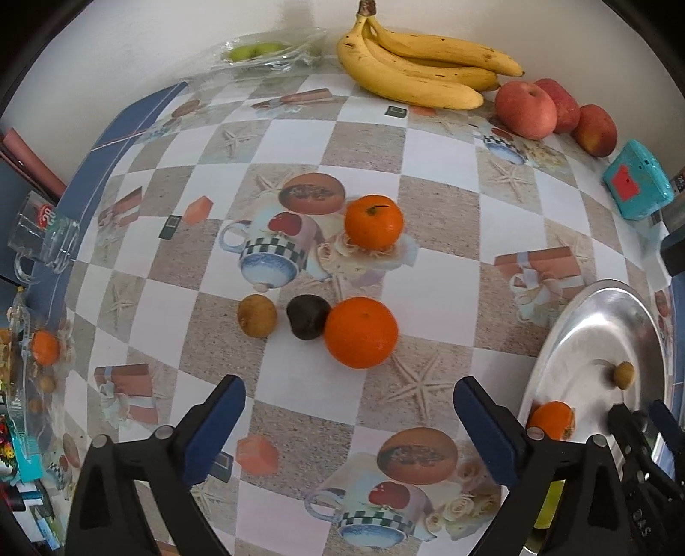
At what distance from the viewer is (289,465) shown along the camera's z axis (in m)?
0.142

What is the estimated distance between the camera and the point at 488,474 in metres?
0.132

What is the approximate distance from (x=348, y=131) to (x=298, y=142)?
0.151 ft

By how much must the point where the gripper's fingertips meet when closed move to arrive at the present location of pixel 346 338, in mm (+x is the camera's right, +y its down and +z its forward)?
(0, -16, 2)

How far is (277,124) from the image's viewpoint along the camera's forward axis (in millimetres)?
214

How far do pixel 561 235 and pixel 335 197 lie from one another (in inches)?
7.93

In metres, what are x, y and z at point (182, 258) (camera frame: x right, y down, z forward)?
(-0.136, -0.036, 0.185)

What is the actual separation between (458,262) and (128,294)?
279 mm

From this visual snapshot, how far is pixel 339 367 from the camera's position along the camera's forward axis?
0.158 meters

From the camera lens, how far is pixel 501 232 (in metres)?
0.174

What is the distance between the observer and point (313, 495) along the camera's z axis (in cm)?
13.5

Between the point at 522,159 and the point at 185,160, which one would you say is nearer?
the point at 522,159

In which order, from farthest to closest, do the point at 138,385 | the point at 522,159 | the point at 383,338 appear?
1. the point at 522,159
2. the point at 138,385
3. the point at 383,338

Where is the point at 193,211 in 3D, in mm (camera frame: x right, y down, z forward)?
(-136, -80, 195)

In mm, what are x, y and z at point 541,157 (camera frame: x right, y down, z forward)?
(209, -154, 193)

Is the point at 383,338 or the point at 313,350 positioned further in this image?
the point at 313,350

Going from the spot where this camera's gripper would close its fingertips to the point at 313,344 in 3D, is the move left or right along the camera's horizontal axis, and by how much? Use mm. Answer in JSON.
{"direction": "left", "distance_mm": 21}

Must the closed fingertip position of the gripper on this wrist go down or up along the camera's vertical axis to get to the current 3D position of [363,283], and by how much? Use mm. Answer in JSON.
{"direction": "up", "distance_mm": 46}

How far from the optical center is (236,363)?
0.161m

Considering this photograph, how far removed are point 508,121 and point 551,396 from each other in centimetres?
26.8

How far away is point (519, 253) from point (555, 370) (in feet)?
0.306

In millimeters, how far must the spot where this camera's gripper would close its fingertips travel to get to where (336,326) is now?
23

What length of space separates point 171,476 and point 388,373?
0.131m

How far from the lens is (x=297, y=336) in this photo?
15.3 cm

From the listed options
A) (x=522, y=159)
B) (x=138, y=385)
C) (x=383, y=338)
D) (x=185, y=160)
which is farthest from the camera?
(x=185, y=160)

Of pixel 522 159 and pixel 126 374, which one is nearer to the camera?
pixel 126 374

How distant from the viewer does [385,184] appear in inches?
7.38
